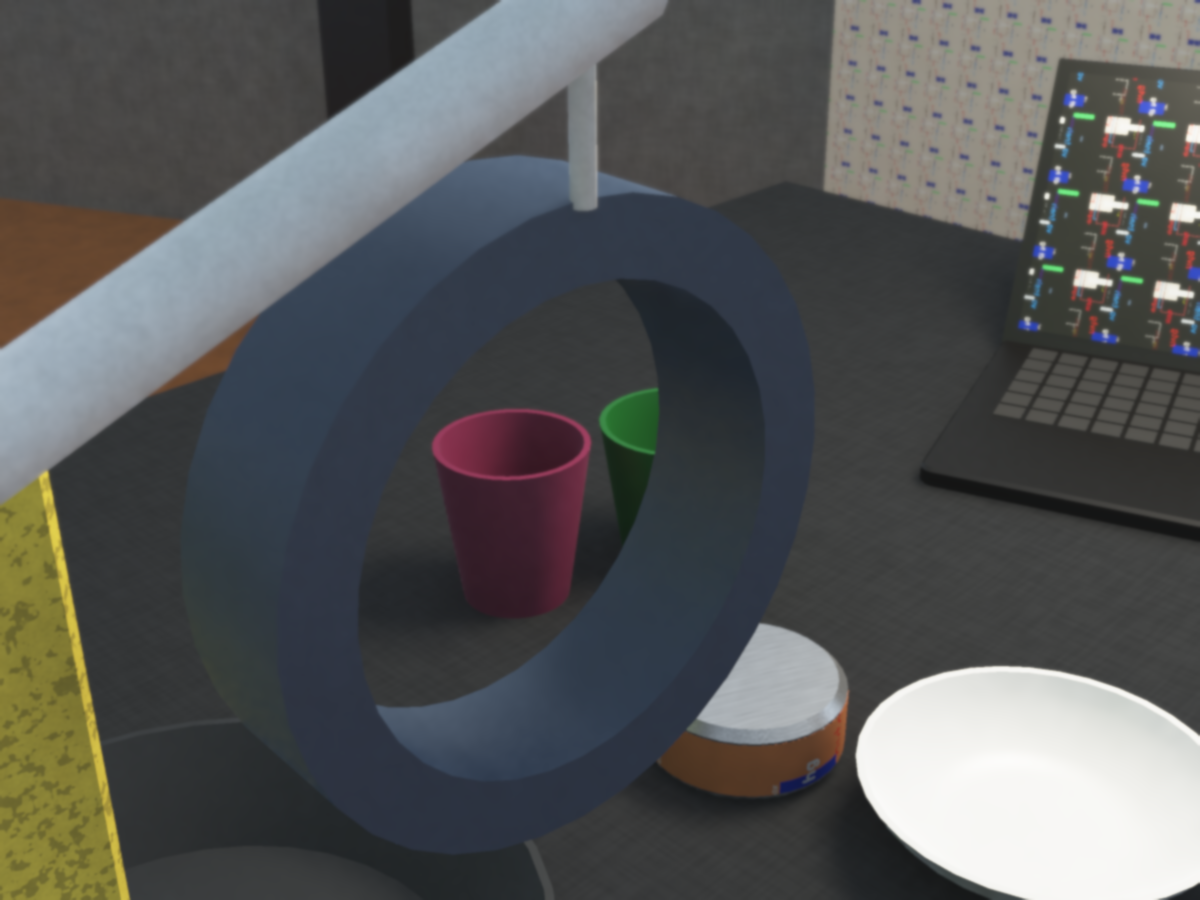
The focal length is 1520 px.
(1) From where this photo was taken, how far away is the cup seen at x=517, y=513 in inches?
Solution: 27.6
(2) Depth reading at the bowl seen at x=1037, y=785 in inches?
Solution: 24.3
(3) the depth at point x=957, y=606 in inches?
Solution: 29.3
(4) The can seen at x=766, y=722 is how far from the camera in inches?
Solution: 23.8
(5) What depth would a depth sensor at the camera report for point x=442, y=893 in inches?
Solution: 21.8
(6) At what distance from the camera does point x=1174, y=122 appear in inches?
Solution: 38.2
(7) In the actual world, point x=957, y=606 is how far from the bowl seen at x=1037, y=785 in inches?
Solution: 5.5
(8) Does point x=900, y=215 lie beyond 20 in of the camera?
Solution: Yes.
